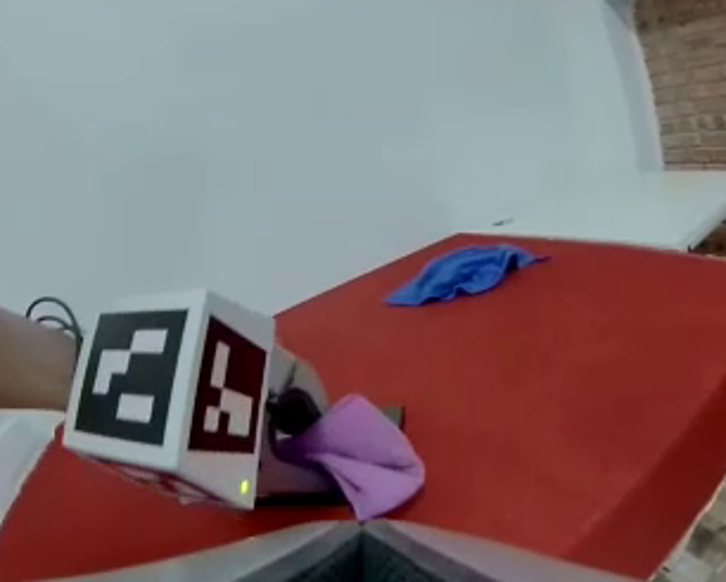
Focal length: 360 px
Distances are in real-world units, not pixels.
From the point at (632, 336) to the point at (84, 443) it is 49.3 cm.
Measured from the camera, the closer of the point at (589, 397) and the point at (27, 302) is the point at (589, 397).
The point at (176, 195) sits 77.1 cm from the camera.
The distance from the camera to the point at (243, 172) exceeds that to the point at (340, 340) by 20.5 cm.
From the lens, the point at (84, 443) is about 11.1 cm away.
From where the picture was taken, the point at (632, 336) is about 36.1 cm away.
